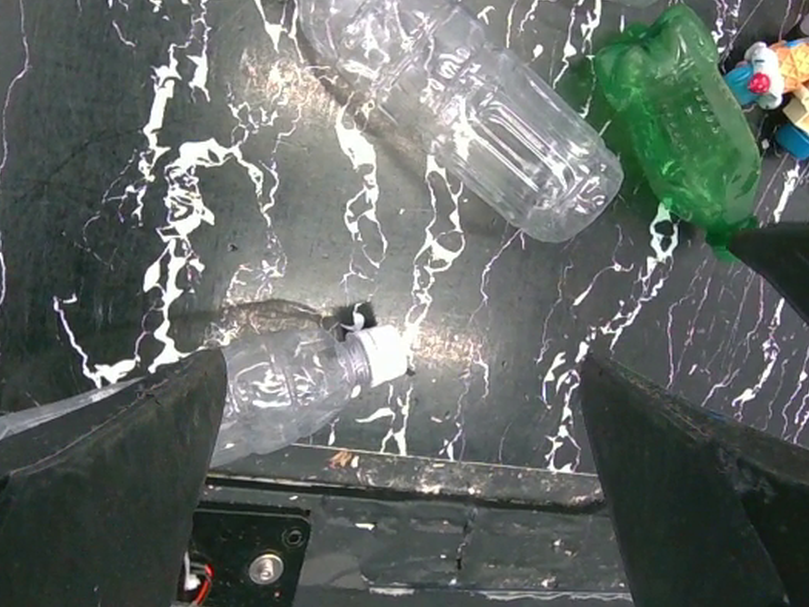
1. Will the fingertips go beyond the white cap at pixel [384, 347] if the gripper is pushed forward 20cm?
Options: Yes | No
Yes
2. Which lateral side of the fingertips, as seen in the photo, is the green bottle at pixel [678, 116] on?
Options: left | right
right
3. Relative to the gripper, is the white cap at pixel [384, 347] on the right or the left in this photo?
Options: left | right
left
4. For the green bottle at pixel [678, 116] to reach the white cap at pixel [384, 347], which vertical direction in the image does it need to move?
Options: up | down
down
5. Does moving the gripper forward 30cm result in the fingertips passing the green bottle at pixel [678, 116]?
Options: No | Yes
Yes
